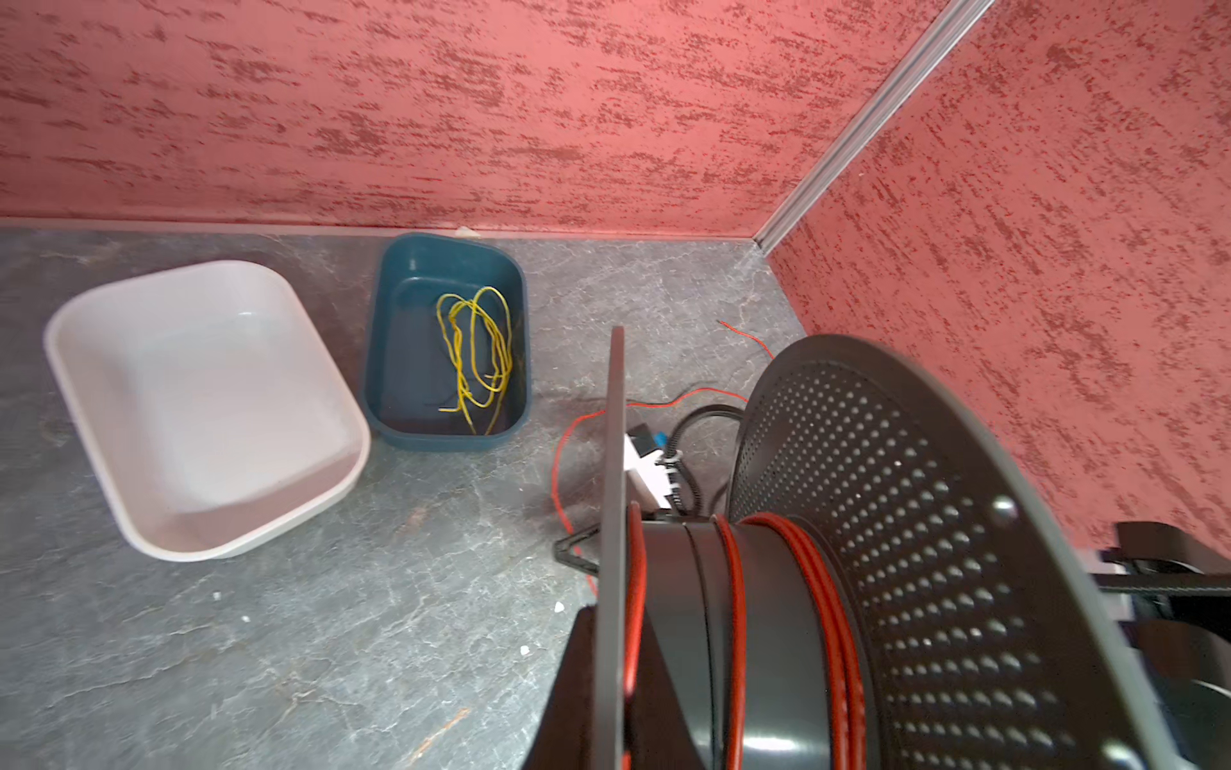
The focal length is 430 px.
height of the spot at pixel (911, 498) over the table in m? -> 0.420 m
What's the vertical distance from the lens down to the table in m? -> 0.481 m
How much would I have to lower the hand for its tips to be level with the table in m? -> 0.382 m
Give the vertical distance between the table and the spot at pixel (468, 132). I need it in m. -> 0.135 m
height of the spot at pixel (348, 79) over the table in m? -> 0.172 m
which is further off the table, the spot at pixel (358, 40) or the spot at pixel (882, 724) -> the spot at pixel (882, 724)
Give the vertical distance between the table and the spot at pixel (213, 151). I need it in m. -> 0.076 m
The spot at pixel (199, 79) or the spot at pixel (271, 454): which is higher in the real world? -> the spot at pixel (199, 79)
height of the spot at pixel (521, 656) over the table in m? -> 0.000 m
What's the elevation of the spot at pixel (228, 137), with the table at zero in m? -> 0.094 m
